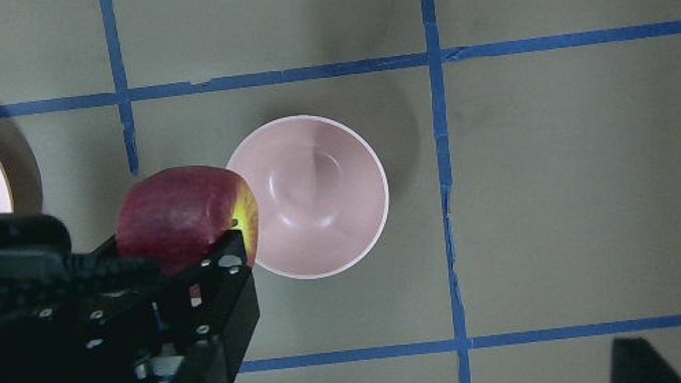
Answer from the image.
- the bowl at (x=316, y=179) offset from gripper (L/R): Left by 5.5 centimeters
- the bowl at (x=316, y=179) forward distance from tips along the gripper's axis: 34.1 centimeters
- the apple horizontal offset from tool tip: Left by 10.8 centimeters
- the apple depth: 32.3 centimeters
